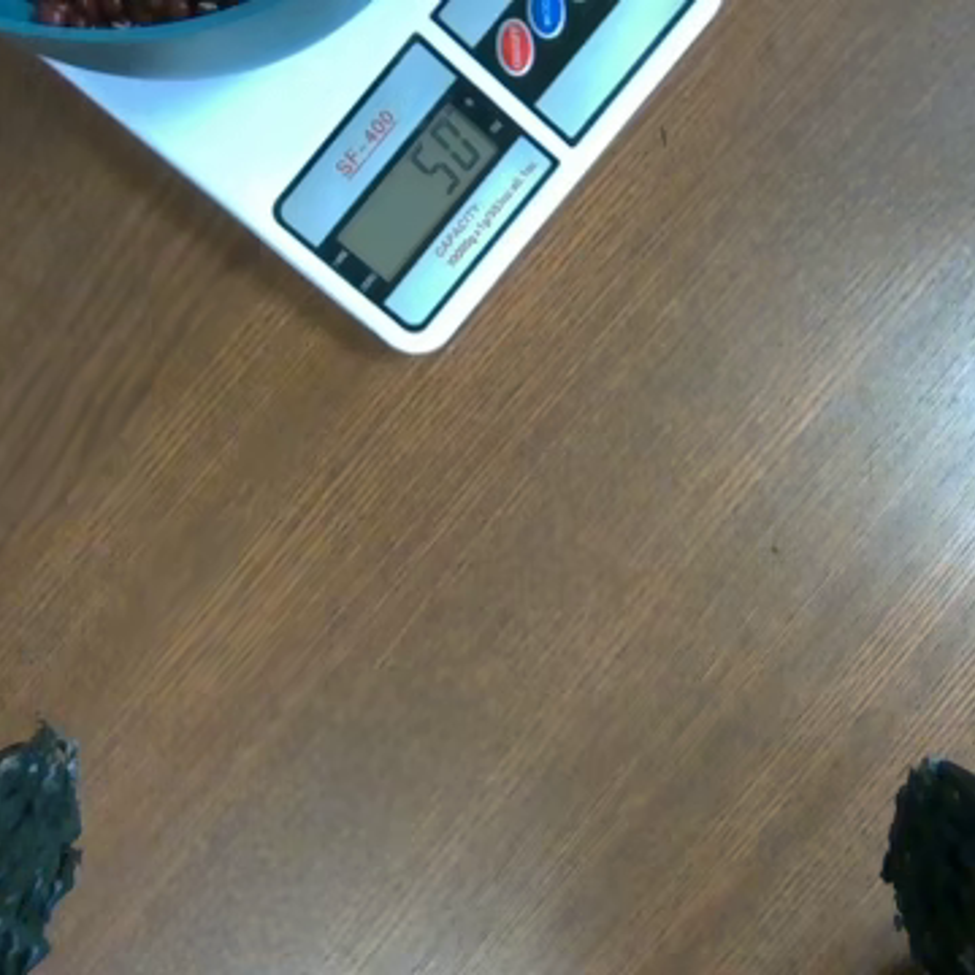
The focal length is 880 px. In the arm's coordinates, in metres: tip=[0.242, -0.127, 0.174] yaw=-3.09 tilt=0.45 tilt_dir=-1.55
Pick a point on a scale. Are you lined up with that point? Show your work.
Scale: pixel (394, 147)
Where the gripper would land: (486, 590)
Gap right in the image ~ -0.028 m
Gap up in the image ~ 0.132 m
Image right, in the arm's axes = (cos(yaw), sin(yaw)) = (cos(-3.09), sin(-3.09)) = (-0.999, -0.052)
Image up, in the arm's axes = (-sin(yaw), cos(yaw)) = (0.052, -0.999)
Move = gap right * image right + gap up * image up = -0.028 * (-0.999, -0.052) + 0.132 * (0.052, -0.999) = (0.035, -0.130) m
New position = tip + move = (0.242, -0.127) + (0.035, -0.130) = (0.277, -0.257) m
Length of the move = sqrt(0.035**2 + (-0.130)**2) = 0.135 m
Lined up (within 0.02 m)? 0.135 >= 0.02, so no
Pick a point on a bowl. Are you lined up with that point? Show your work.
Bowl: pixel (147, 44)
Where the gripper would land: (486, 590)
Gap right in the image ~ -0.074 m
Gap up in the image ~ 0.126 m
Image right, in the arm's axes = (cos(yaw), sin(yaw)) = (cos(-3.09), sin(-3.09)) = (-0.999, -0.052)
Image up, in the arm's axes = (-sin(yaw), cos(yaw)) = (0.052, -0.999)
Move = gap right * image right + gap up * image up = -0.074 * (-0.999, -0.052) + 0.126 * (0.052, -0.999) = (0.080, -0.122) m
New position = tip + move = (0.242, -0.127) + (0.080, -0.122) = (0.322, -0.249) m
Length of the move = sqrt(0.080**2 + (-0.122)**2) = 0.146 m
Lined up (within 0.02 m)? 0.146 >= 0.02, so no
